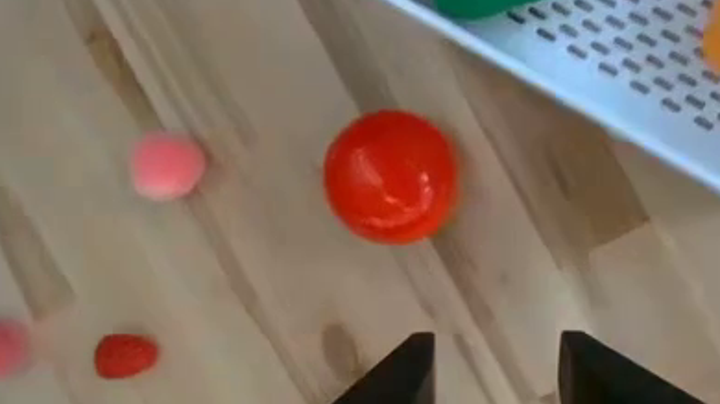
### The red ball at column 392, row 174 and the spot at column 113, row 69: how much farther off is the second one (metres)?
0.081 meters.

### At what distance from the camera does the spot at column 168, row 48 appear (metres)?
0.298 meters.

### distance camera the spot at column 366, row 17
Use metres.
0.266 meters.

